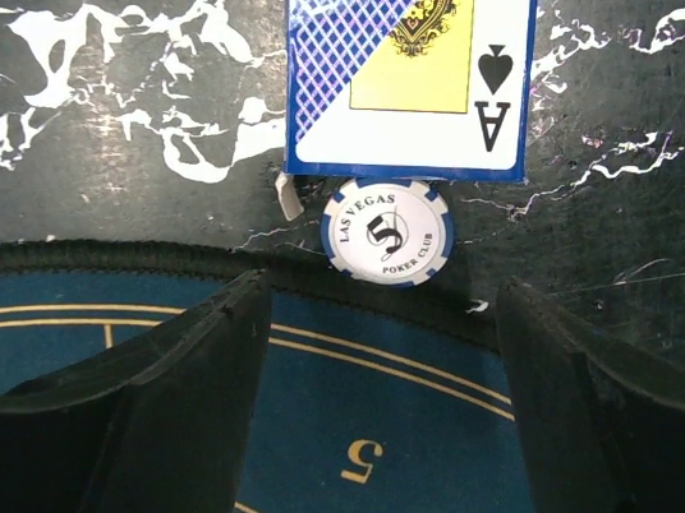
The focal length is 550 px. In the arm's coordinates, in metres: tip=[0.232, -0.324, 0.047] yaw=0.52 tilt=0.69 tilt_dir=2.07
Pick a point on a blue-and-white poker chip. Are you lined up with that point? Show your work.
Blue-and-white poker chip: pixel (386, 221)
Going straight down, the gripper lands at: (380, 264)
Offset right in the image ~ 0.001 m
Offset up in the image ~ 0.014 m
Image right, in the arm's axes = (cos(yaw), sin(yaw)) = (cos(0.52), sin(0.52)) = (0.868, 0.497)
Image up, in the arm's axes = (-sin(yaw), cos(yaw)) = (-0.497, 0.868)
Move = offset right * image right + offset up * image up = 0.001 * (0.868, 0.497) + 0.014 * (-0.497, 0.868) = (-0.006, 0.013) m
Goal = tip + move = (0.232, -0.324) + (-0.006, 0.013) = (0.226, -0.311) m
Distance to move = sqrt((-0.006)**2 + 0.013**2) = 0.014 m
Lined up (within 0.02 m)? 0.014 < 0.02, so yes
